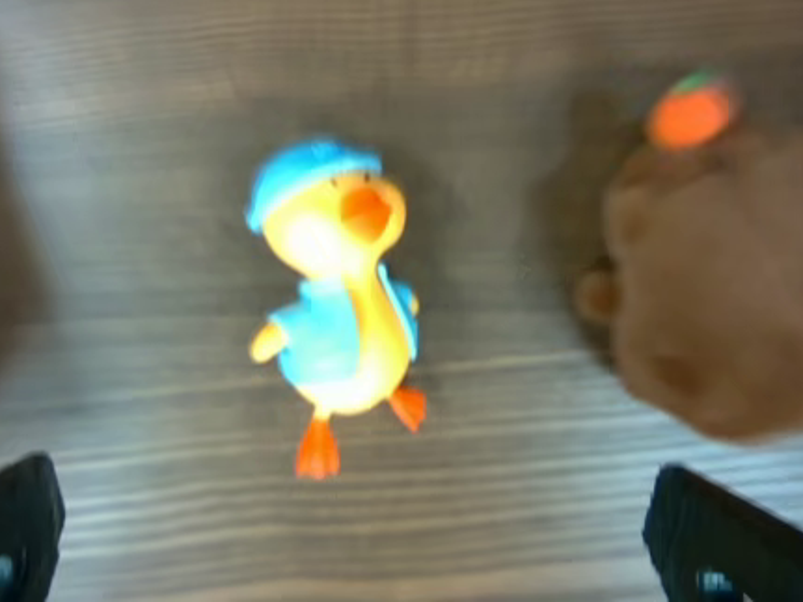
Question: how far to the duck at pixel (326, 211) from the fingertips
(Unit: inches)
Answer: Roughly 5.0 inches

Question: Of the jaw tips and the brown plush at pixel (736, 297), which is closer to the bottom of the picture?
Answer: The jaw tips

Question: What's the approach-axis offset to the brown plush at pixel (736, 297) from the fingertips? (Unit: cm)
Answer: Roughly 10.0 centimeters

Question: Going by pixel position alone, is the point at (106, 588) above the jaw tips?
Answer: No

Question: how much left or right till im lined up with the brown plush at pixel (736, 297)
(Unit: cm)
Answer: 11.9 centimeters right

